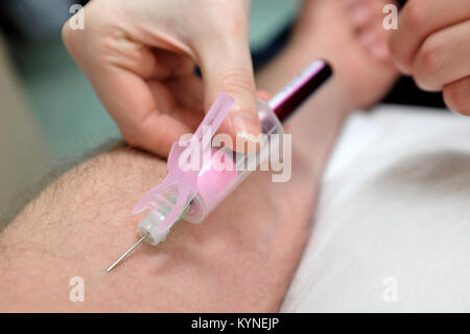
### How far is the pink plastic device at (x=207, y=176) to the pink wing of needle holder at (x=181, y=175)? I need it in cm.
1.3 cm

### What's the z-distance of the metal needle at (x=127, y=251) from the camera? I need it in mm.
281 mm

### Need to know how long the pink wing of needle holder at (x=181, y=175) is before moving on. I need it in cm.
7.4 cm

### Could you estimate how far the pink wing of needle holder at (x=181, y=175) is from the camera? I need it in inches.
11.0 in

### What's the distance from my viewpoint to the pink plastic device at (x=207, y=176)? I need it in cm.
28.5 cm

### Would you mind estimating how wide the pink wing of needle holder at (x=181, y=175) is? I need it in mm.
17 mm

